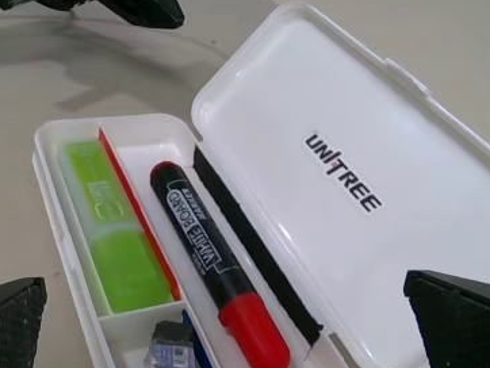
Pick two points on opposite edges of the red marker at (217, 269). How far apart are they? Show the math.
True size ≈ 1.8 cm
Endpoints: (202, 279), (236, 259)
Apparent size = √((236 - 202)² + (279 - 259)²) = 39 px
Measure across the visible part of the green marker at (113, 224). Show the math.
True size ≈ 2.7 cm
Endpoints: (84, 235), (136, 216)
Apparent size = √((136 - 84)² + (235 - 216)²) = 55 px
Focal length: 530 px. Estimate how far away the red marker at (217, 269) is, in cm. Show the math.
Distance = focal length × true size / apparent size = 530 × 1.8 / 39 = 24.5 cm
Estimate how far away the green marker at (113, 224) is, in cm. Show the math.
Distance = focal length × true size / apparent size = 530 × 2.7 / 55 = 26.0 cm
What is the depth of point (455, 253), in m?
0.222
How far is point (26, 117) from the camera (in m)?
0.335
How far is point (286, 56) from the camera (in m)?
0.290
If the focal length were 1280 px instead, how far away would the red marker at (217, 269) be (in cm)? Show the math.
Distance = focal length × true size / apparent size = 1280 × 1.8 / 39 = 59.1 cm
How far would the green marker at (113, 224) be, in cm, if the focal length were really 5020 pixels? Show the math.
Distance = focal length × true size / apparent size = 5020 × 2.7 / 55 = 246.4 cm
